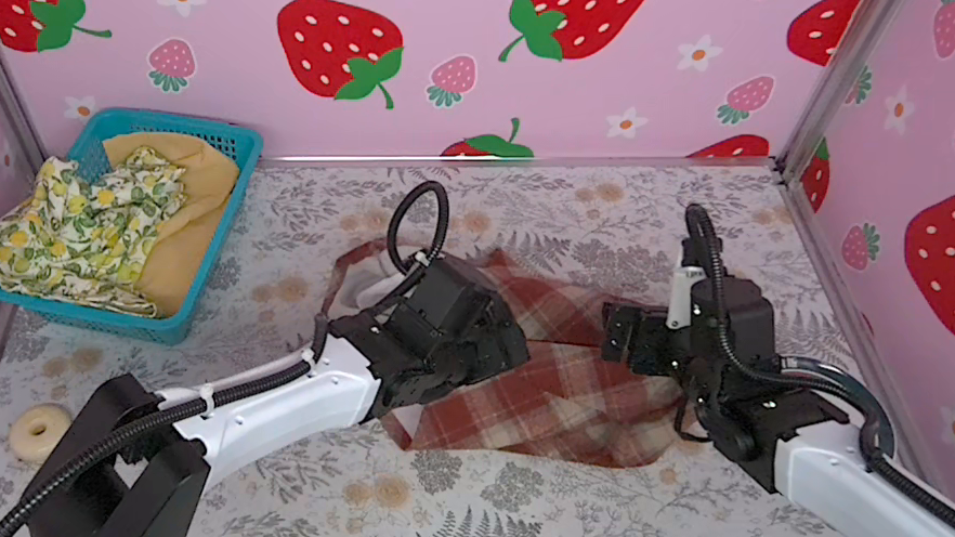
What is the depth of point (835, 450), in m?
0.573
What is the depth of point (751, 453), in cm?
62.5
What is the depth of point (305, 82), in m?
1.170
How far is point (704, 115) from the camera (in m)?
1.221
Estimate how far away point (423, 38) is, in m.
1.116
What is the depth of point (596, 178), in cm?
122.8
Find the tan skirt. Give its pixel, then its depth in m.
(177, 266), 1.095 m
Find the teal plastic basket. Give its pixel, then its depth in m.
(173, 325), 0.941 m
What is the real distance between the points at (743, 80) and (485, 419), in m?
0.655
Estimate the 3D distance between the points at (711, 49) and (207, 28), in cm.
71.6
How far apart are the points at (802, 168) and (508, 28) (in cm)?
55.6
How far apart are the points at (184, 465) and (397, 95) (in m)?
0.816
